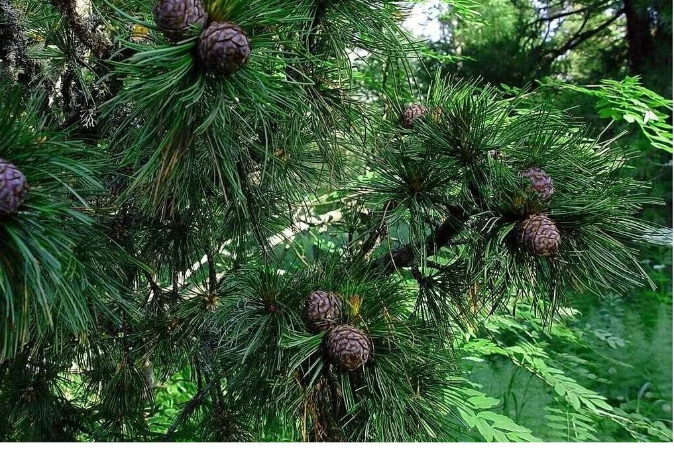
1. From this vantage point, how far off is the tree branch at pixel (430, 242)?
approx. 103.7 centimeters
